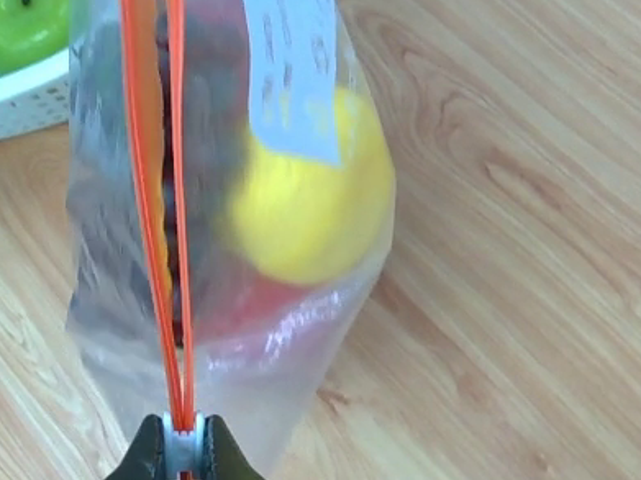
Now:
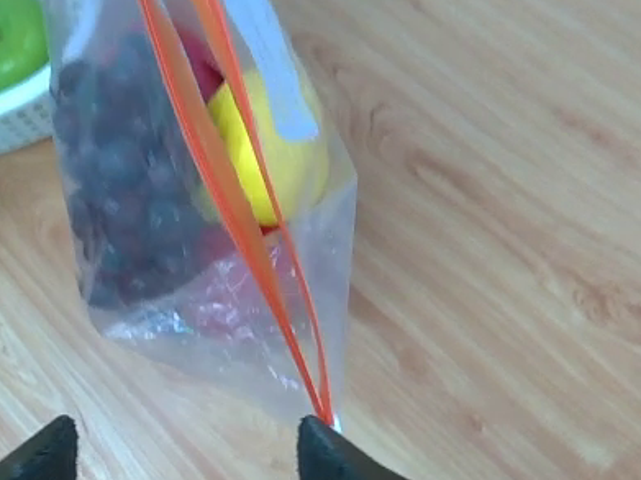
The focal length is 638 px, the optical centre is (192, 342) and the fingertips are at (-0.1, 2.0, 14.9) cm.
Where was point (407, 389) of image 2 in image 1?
[464, 417]
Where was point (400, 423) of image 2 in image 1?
[454, 456]
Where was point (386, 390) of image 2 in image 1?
[439, 417]
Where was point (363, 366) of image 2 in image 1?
[414, 388]
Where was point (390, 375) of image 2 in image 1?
[446, 401]
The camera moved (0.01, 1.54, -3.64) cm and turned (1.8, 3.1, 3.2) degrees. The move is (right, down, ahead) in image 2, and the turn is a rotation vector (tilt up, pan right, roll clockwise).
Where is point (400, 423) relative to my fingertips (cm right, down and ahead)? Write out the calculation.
In image 1: (454, 456)
Lens distortion: small
Without the rotation = (454, 456) rotated by (-1.8, -3.1, -3.2) degrees = (422, 461)
Disparity in y = 461 − 423 = 38 px
Pixels from centre = 461 − 342 = 119 px
Depth = (focal length × move down − pixels from centre × move ahead) ÷ disparity = (638 × 1.54 − 119 × (-3.64)) ÷ 38 = (982.52 − (-433.16)) ÷ 38 = 1415.68 ÷ 38 = 37.3 cm
Right of the camera = (x − centre x) × depth ÷ focal length = (400 − 192) × 37.3 ÷ 638 = 12.2 cm
Down from the camera = (y − centre y) × depth ÷ focal length = (423 − 342) × 37.3 ÷ 638 = 4.7 cm
Offset = (right, down, depth) − fingertips = (12.2, 4.7, 37.3) − (-0.1, 2.0, 14.9) = (12.3, 2.7, 22.4) cm
Between the fingers? no
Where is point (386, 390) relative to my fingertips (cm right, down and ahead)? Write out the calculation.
In image 1: (439, 417)
Lens distortion: small
Without the rotation = (439, 417) rotated by (-1.8, -3.1, -3.2) degrees = (405, 423)
Disparity in y = 423 − 390 = 33 px
Pixels from centre = 423 − 342 = 81 px
Depth = (focal length × move down − pixels from centre × move ahead) ÷ disparity = (638 × 1.54 − 81 × (-3.64)) ÷ 33 = (982.52 − (-294.84)) ÷ 33 = 1277.36 ÷ 33 = 38.7 cm
Right of the camera = (x − centre x) × depth ÷ focal length = (386 − 192) × 38.7 ÷ 638 = 11.8 cm
Down from the camera = (y − centre y) × depth ÷ focal length = (390 − 342) × 38.7 ÷ 638 = 2.9 cm
Offset = (right, down, depth) − fingertips = (11.8, 2.9, 38.7) − (-0.1, 2.0, 14.9) = (11.9, 0.9, 23.8) cm
Between the fingers? no
